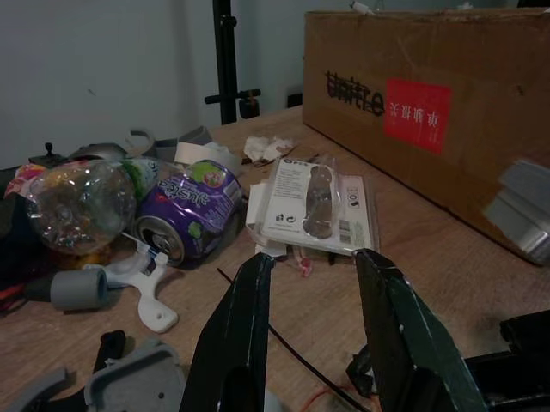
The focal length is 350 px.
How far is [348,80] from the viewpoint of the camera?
1.535 ft

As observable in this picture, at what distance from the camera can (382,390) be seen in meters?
0.078

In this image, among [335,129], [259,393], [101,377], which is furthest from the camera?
[335,129]

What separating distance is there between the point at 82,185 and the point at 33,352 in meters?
0.112

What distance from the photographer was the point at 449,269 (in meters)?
0.284

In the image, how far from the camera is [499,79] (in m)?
0.282

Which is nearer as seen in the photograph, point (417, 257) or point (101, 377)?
point (101, 377)

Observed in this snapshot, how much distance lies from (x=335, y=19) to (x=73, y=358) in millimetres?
477

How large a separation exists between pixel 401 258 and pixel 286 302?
11.2cm

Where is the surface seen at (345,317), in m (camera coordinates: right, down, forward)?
(0.046, 0.080, 0.243)

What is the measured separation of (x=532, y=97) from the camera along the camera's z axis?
263 mm

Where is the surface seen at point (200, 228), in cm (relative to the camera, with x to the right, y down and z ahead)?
(-6.4, 2.0, 28.2)

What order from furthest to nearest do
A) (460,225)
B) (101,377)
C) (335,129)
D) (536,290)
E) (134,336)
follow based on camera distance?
(335,129) → (460,225) → (536,290) → (134,336) → (101,377)

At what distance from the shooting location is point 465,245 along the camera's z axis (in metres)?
0.313

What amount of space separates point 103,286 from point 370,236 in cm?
22.1

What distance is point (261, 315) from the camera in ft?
0.266

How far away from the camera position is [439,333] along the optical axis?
0.070 metres

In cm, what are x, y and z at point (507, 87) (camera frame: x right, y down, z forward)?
(18.5, -9.4, 27.8)

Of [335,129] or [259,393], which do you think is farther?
[335,129]

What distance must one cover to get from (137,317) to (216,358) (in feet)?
0.661

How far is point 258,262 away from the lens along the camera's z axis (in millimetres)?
98

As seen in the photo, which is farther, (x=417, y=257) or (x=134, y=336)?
(x=417, y=257)

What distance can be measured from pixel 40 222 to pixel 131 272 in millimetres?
73
